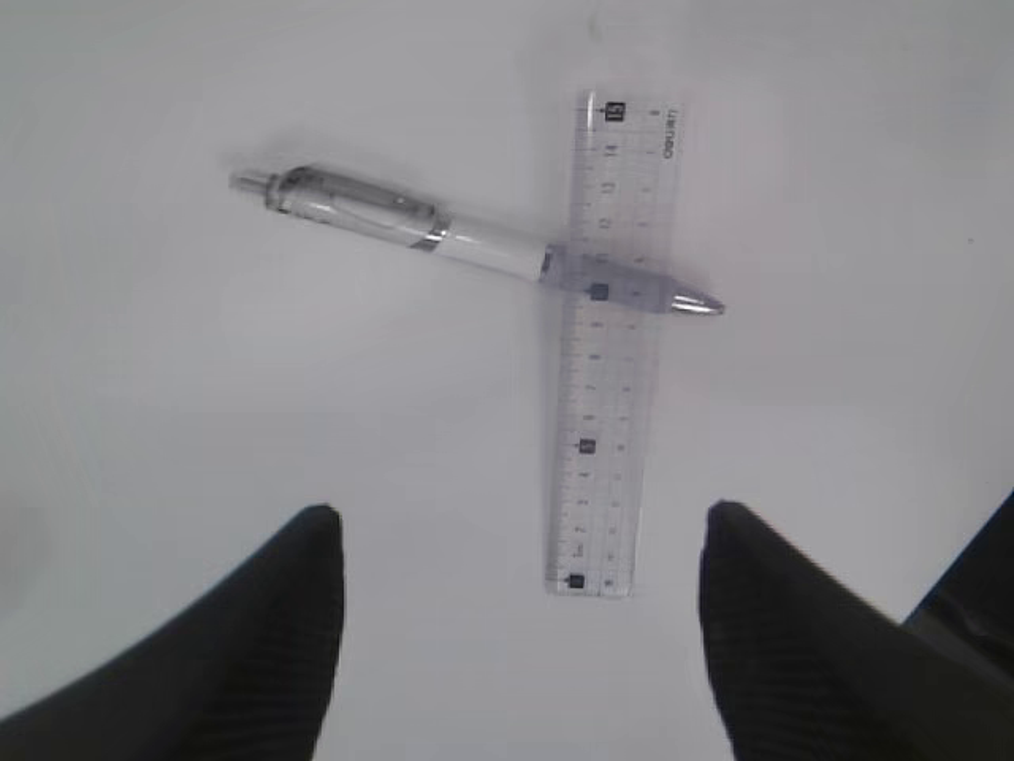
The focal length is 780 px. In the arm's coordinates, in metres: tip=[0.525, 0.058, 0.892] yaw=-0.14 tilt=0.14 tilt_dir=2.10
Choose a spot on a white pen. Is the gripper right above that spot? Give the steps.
White pen: at (314, 194)
Where the gripper would land: (553, 353)
Offset right in the image ≈ -0.070 m
Offset up in the image ≈ 0.049 m
Image right, in the arm's axes = (cos(yaw), sin(yaw)) = (cos(-0.14), sin(-0.14)) = (0.990, -0.140)
Image up, in the arm's axes = (-sin(yaw), cos(yaw)) = (0.140, 0.990)
Move = offset right × image right + offset up × image up = -0.070 × (0.990, -0.140) + 0.049 × (0.140, 0.990) = (-0.062, 0.058) m
Target = tip + move = (0.525, 0.058) + (-0.062, 0.058) = (0.463, 0.116) m
Distance to move = √((-0.062)² + 0.058²) = 0.085 m
Lined up (within 0.02 m)? 0.085 ≥ 0.02, so no
